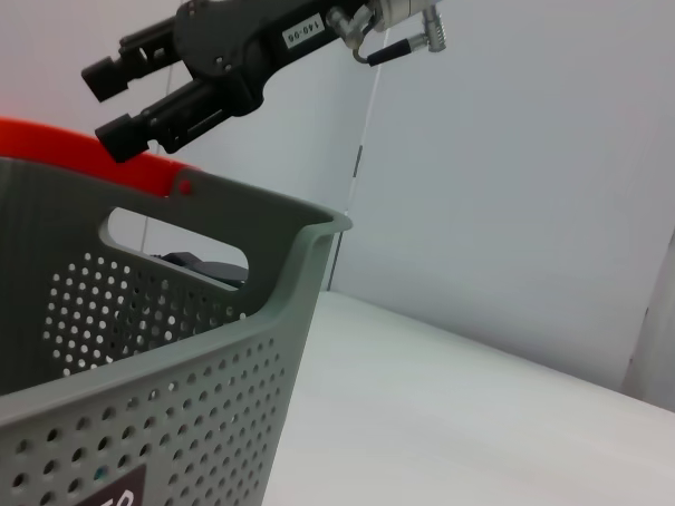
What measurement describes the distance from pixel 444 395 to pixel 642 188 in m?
0.354

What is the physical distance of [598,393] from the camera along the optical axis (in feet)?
2.553

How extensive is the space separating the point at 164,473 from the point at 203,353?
5.1 centimetres

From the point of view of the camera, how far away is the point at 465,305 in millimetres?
888

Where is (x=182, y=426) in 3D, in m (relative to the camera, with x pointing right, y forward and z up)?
(-0.057, 0.250, -0.064)

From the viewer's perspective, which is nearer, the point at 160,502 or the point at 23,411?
the point at 23,411

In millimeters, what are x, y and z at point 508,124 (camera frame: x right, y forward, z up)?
(208, 841, 158)

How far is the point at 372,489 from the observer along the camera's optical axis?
463 millimetres

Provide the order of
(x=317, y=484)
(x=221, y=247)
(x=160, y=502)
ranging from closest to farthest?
(x=160, y=502), (x=317, y=484), (x=221, y=247)

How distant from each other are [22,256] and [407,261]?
0.552m

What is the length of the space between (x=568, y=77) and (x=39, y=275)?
0.633m

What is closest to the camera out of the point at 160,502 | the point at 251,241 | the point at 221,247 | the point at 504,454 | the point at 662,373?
the point at 160,502

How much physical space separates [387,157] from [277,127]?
8.82 inches

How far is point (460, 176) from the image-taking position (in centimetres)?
86.8

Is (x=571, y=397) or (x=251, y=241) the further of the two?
(x=571, y=397)

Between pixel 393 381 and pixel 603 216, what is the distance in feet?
1.134

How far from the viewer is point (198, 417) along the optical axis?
0.854 ft

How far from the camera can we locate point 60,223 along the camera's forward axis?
43.7cm

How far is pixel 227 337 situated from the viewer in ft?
0.804

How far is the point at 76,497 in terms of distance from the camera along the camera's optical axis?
0.205 metres

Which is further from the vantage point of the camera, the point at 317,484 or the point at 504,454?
the point at 504,454

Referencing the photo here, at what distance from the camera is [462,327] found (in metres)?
0.893

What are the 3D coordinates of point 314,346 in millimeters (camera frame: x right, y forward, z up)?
(-25, 712, -98)
